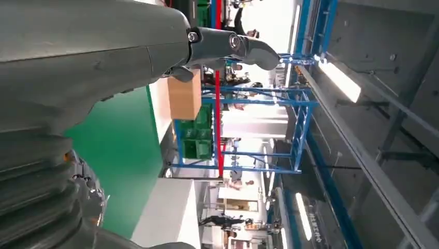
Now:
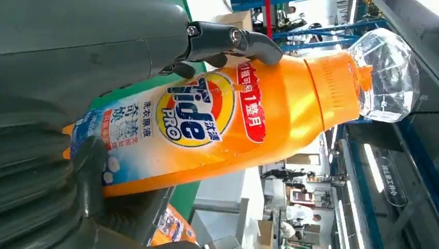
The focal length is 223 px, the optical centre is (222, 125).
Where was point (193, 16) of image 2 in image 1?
hidden
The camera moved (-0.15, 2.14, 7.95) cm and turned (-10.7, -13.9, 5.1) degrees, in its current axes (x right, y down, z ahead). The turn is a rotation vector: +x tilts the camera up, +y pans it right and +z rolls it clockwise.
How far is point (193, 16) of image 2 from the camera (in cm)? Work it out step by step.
Same point in image 1: hidden, so can't triangulate
Estimated depth ≈ 73.1 cm
